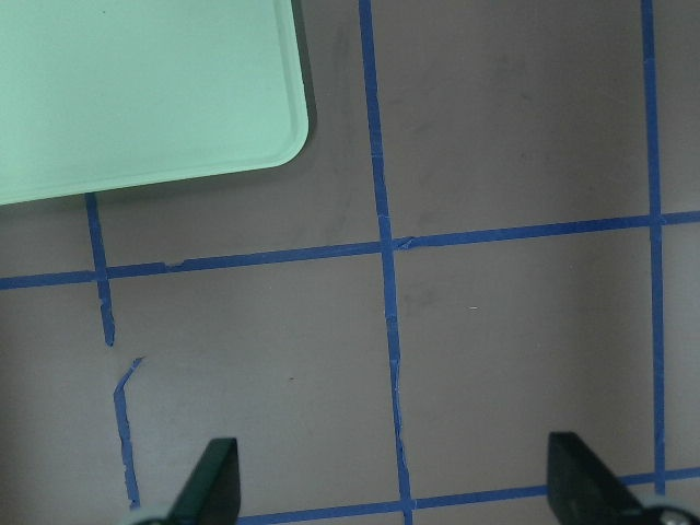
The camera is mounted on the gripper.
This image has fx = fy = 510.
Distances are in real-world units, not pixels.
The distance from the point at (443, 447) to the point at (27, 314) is 383 millimetres.
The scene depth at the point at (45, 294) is 432 millimetres.
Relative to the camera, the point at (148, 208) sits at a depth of 425 millimetres.
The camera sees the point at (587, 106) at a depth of 428 millimetres.
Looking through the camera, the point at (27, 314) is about 433 millimetres away.
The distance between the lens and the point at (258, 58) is 412 millimetres.
